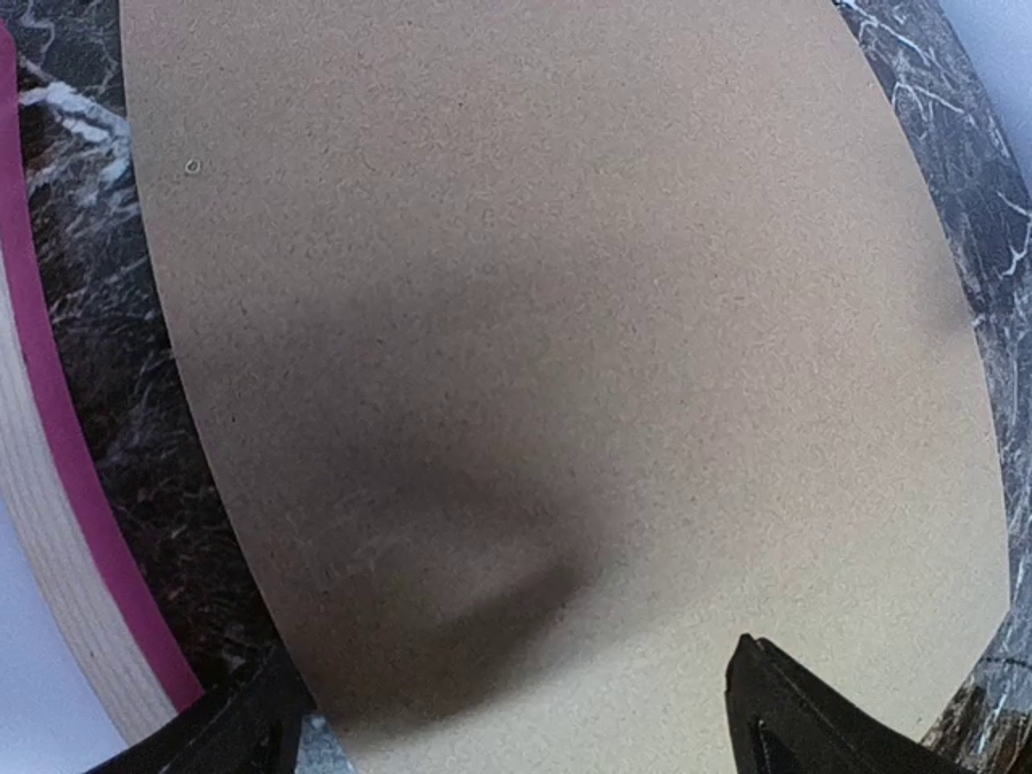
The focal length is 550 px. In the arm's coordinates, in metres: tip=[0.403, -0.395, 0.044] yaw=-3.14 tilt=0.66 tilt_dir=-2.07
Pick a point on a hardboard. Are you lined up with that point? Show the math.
Hardboard: pixel (568, 313)
Going straight down, the gripper lands at: (477, 646)
Offset right in the picture ~ 0.022 m
Offset up in the picture ~ 0.077 m
Picture right, in the arm's axes = (cos(yaw), sin(yaw)) = (cos(-3.14), sin(-3.14)) = (-1.000, -0.002)
Picture up, in the arm's axes = (-sin(yaw), cos(yaw)) = (0.002, -1.000)
Move = offset right * picture right + offset up * picture up = 0.022 * (-1.000, -0.002) + 0.077 * (0.002, -1.000) = (-0.022, -0.077) m
Goal = tip + move = (0.403, -0.395) + (-0.022, -0.077) = (0.381, -0.472) m
Length of the move = sqrt((-0.022)**2 + (-0.077)**2) = 0.080 m
Lined up (within 0.02 m)? 0.080 >= 0.02, so no
